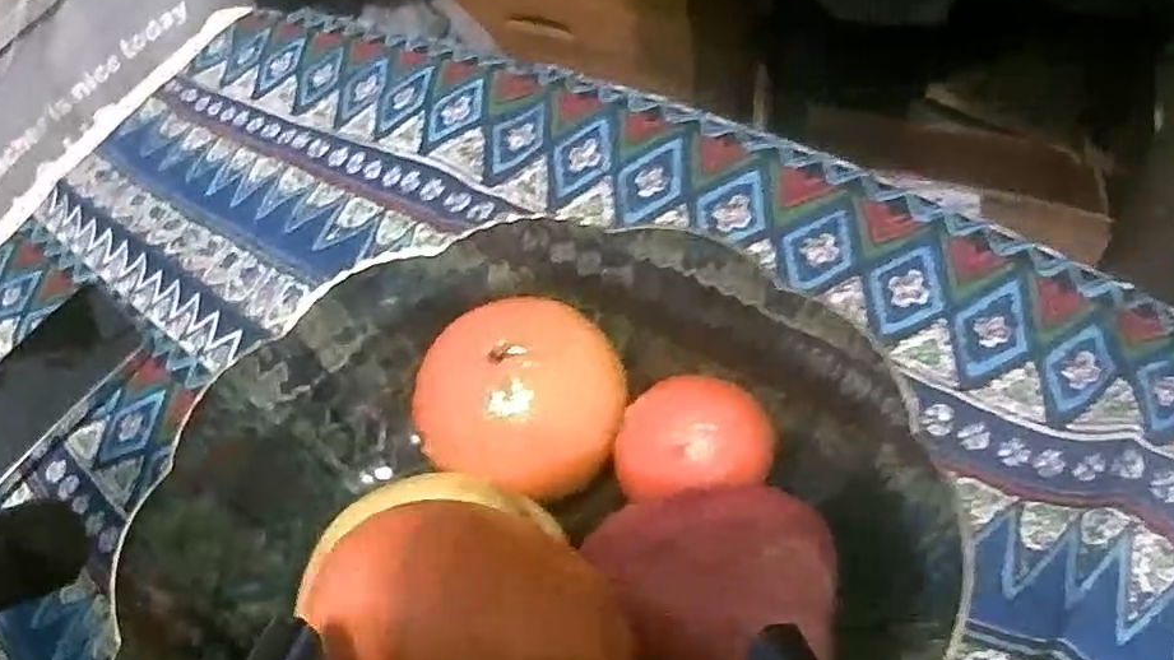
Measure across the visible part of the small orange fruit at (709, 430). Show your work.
Actual size ≈ 4.5 cm
Endpoints: (615, 444), (771, 421)
Apparent size = √((771 − 615)² + (444 − 421)²) = 158 px
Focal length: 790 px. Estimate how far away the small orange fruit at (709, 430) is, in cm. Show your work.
Distance = focal length × actual size / apparent size = 790 × 4.5 / 158 = 22.5 cm
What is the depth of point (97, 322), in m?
0.346
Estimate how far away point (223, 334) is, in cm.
33.5
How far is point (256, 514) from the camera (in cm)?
27.8
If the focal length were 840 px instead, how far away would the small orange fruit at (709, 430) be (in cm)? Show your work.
Distance = focal length × actual size / apparent size = 840 × 4.5 / 158 = 23.9 cm
